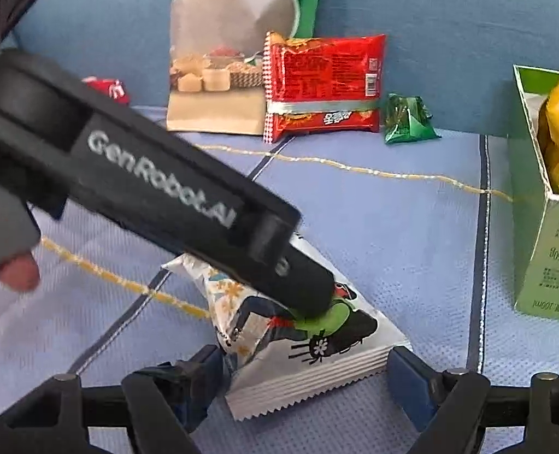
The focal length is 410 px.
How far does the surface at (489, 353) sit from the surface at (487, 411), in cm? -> Around 8cm.
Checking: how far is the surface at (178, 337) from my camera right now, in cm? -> Around 17cm.
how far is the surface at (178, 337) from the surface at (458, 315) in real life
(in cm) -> Around 13cm.
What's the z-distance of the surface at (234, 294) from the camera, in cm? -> Around 16cm.
